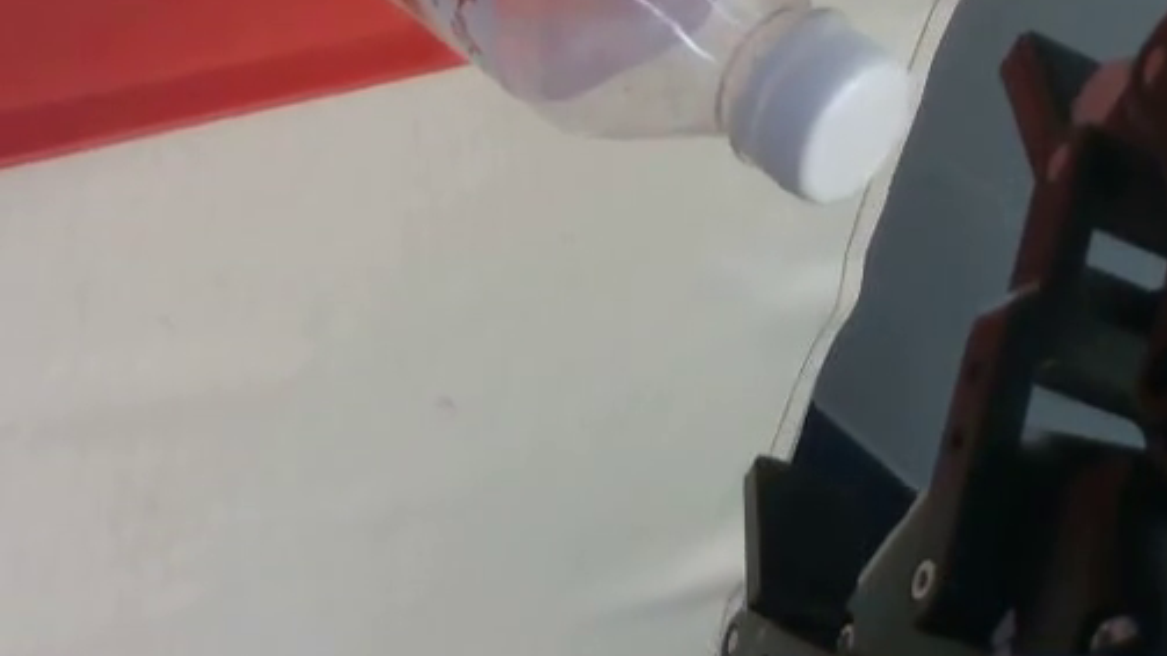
**Question:** Suppose the bottle at <636, 15> gets towed away from the white cap at <822, 112>. Which side of the bottle at <636, 15> is at the front, left or right? Format: JSON
**Answer:** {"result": "left"}

**Question:** After the wrist spins the camera half a turn around its viewing axis, where would the white cap at <822, 112> be relative to the bottle at <636, 15>: left or right? Format: JSON
**Answer:** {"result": "left"}

